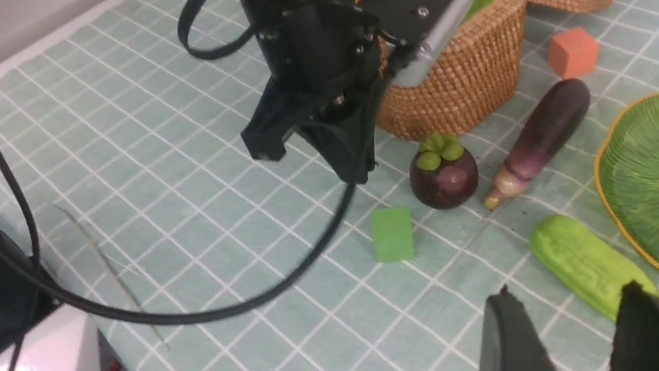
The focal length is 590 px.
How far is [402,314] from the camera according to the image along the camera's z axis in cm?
49.0

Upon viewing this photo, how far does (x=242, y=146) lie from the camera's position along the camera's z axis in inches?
26.00

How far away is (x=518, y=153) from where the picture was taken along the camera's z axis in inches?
21.48

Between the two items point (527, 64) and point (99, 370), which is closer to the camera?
point (99, 370)

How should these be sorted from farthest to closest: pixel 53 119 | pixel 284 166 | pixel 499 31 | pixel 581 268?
1. pixel 53 119
2. pixel 284 166
3. pixel 499 31
4. pixel 581 268

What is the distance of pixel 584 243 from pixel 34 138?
636mm

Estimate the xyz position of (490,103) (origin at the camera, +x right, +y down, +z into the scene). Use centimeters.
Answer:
(16.7, -8.5, 61.2)

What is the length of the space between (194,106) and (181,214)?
6.74 inches

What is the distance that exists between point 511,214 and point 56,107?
0.582m

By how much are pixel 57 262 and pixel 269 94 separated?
1.178ft

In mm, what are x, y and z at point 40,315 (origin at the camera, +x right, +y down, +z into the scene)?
(-271, 122, 560)

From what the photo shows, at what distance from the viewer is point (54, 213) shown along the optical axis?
63.9 cm

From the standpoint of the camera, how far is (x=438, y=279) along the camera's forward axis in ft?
1.657

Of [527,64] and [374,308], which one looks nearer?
[374,308]

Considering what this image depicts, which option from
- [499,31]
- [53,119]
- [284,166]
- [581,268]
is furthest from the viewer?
[53,119]

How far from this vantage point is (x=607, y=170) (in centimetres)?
51.9

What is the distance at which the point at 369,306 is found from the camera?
1.641ft

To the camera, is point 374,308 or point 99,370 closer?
point 374,308

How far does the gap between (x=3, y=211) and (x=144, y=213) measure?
0.561ft

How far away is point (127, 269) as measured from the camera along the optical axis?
0.574m

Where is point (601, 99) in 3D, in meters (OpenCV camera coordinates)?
(0.283, -0.089, 0.615)

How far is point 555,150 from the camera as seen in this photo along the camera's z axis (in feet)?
1.823

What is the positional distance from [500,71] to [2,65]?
70.1 centimetres
